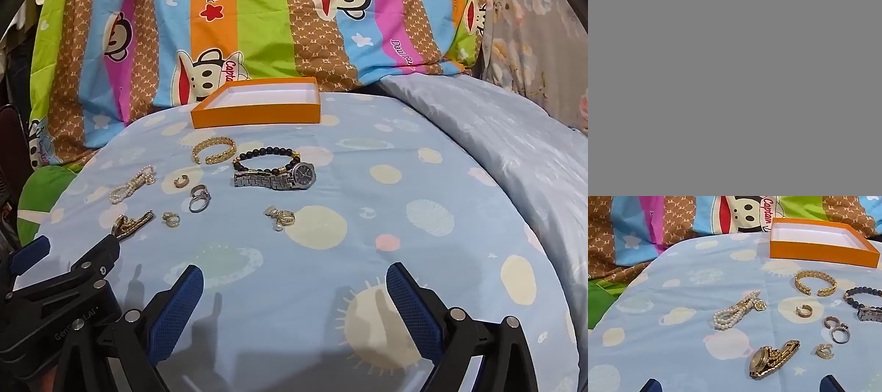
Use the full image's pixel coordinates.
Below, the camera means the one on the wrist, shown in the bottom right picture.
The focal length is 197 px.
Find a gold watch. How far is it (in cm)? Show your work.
Location: (773, 358)
Endpoints: (767, 346), (779, 367)
Size in pixels = √((779 − 767)² + (367 − 346)²) = 24 px
Physical size ≈ 2.1 cm
Distance from the camera = focal length × physical size ÷ size in pixels = 197 × 2.1 ÷ 24 = 17.2 cm
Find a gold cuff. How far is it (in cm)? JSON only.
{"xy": [815, 283], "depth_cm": 25.9}
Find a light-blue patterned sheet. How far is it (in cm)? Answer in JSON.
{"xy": [676, 357], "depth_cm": 18.5}
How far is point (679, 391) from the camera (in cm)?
15.6
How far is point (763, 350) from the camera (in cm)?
16.7
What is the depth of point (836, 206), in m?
0.481
